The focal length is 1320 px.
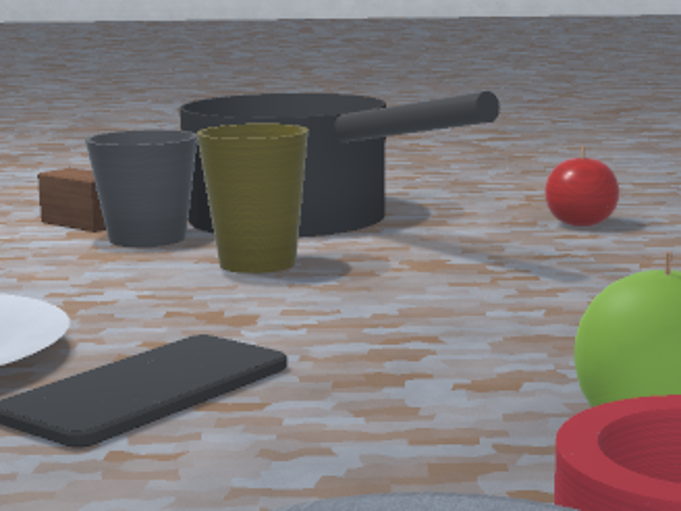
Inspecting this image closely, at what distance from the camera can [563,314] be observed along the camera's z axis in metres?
0.807

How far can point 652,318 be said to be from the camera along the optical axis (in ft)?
1.855

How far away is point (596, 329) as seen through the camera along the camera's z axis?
22.91 inches

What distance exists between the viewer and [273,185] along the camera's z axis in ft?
2.984

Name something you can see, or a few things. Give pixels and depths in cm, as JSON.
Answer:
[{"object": "phone", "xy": [135, 389], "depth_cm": 66.8}, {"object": "block", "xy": [71, 200], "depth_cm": 108.2}]

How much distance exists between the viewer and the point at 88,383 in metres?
0.679

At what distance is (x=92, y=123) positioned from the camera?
5.670 ft

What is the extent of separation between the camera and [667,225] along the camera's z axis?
3.447 ft
